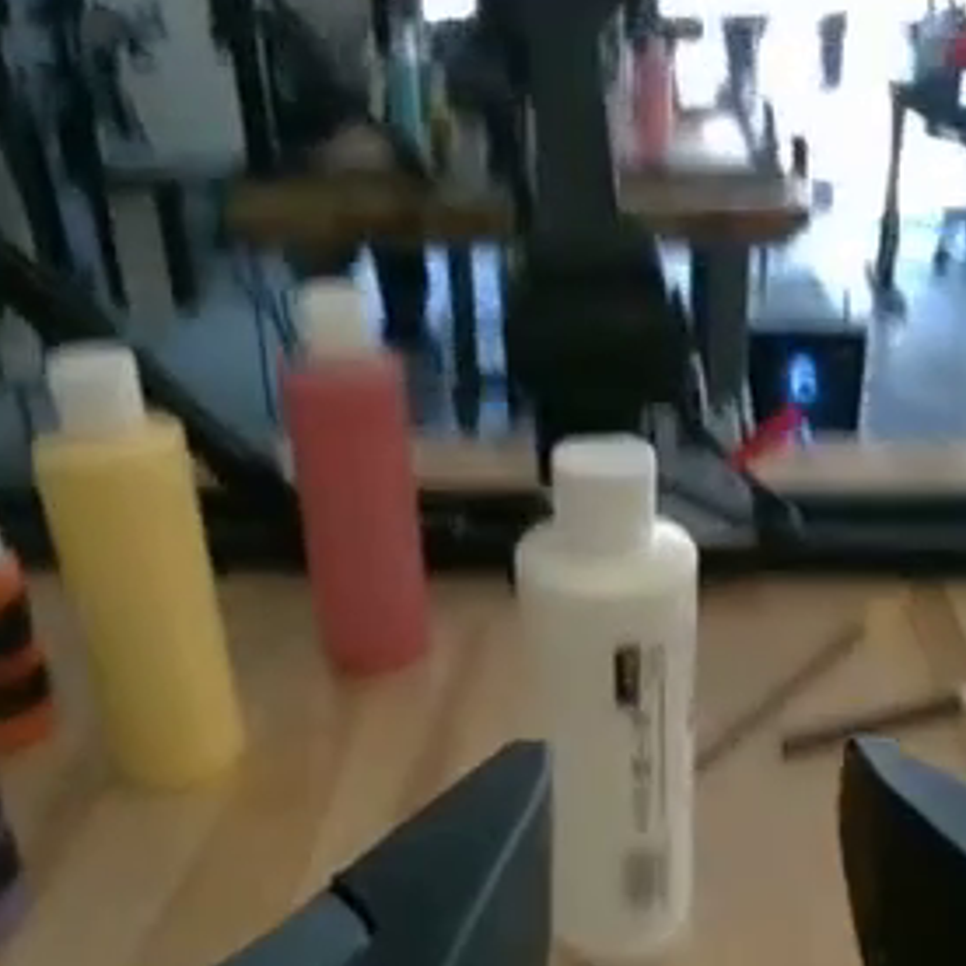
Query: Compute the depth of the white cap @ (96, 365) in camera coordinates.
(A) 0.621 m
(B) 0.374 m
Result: (B)
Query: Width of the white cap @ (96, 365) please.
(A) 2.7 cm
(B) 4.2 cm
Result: (A)
